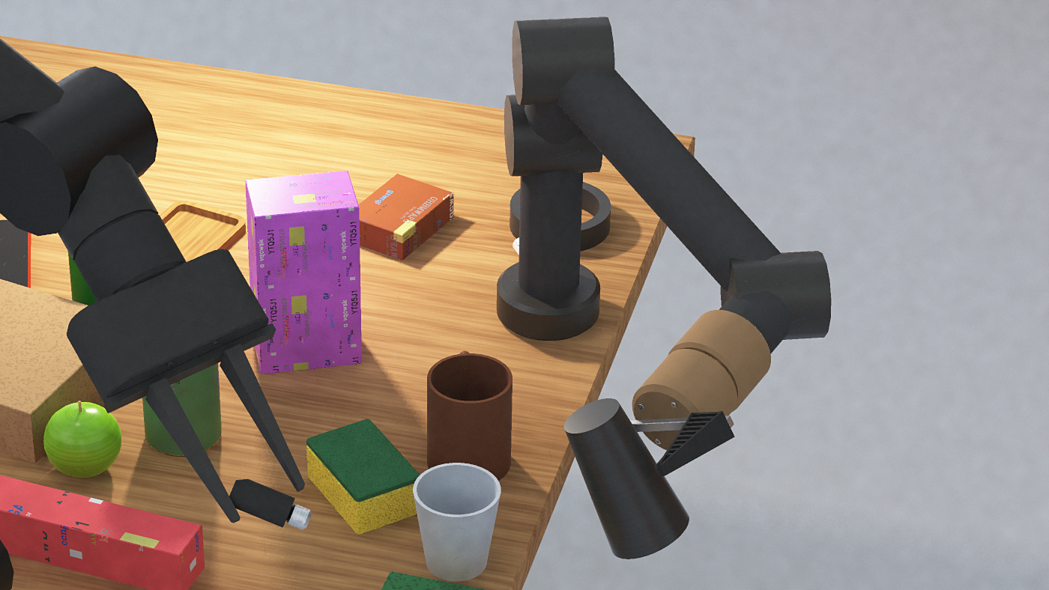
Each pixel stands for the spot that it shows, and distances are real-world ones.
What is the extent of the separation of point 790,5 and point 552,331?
8.655ft

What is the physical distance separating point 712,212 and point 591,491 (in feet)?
0.965

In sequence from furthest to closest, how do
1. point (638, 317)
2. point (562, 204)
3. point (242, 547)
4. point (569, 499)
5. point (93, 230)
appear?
point (638, 317) → point (569, 499) → point (562, 204) → point (242, 547) → point (93, 230)

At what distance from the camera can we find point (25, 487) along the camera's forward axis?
2.299 meters

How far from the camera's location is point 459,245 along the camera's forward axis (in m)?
2.696

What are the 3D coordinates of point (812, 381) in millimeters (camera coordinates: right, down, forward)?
(424, 127, 4122)

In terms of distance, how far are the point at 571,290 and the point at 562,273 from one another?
0.082 ft

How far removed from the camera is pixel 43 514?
2.270 metres

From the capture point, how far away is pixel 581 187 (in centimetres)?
251.9

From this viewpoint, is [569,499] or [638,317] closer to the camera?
[569,499]

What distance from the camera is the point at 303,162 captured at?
9.246 feet

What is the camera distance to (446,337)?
8.423 ft

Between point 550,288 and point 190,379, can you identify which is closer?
point 190,379

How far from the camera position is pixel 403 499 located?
2.331 meters

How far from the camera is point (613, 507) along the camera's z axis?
7.103ft

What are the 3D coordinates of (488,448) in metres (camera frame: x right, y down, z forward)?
(-0.031, 0.129, 2.363)

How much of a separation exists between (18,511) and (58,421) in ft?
0.364
